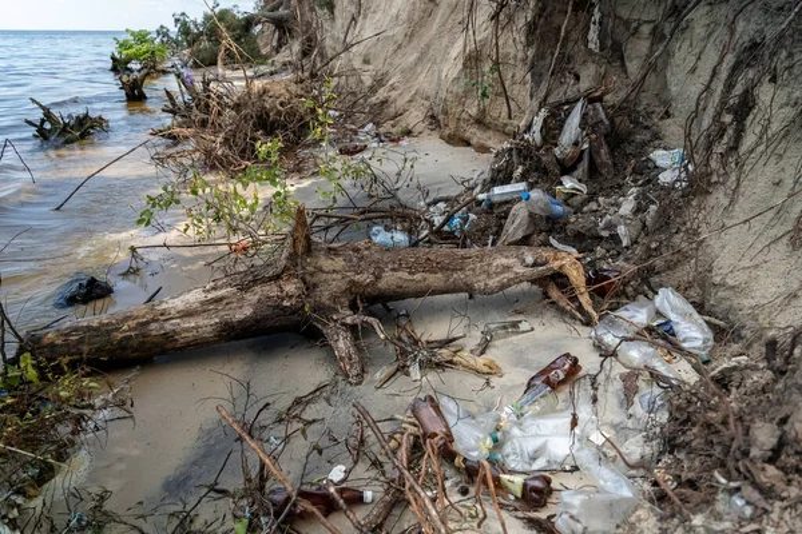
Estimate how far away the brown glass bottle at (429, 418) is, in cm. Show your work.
Edges: (427, 394), (449, 442)
Real size: about 25.3 cm
Size in the image = sqrt((449 - 427)^2 + (442 - 394)^2) = 53 px
Focal length: about 500 px
Depth = focal length * real size / size in the image = 500 * 25.3 / 53 = 238.7 cm
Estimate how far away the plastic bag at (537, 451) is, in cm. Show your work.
Edges: (499, 455), (571, 451)
Real size: about 32.4 cm
Size in the image = sqrt((571 - 499)^2 + (455 - 451)^2) = 72 px
Depth = focal length * real size / size in the image = 500 * 32.4 / 72 = 225.0 cm
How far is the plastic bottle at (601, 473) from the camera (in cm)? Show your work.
Edges: (576, 443), (633, 497)
Real size: about 32.1 cm
Size in the image = sqrt((633 - 576)^2 + (497 - 443)^2) = 79 px
Depth = focal length * real size / size in the image = 500 * 32.1 / 79 = 203.2 cm
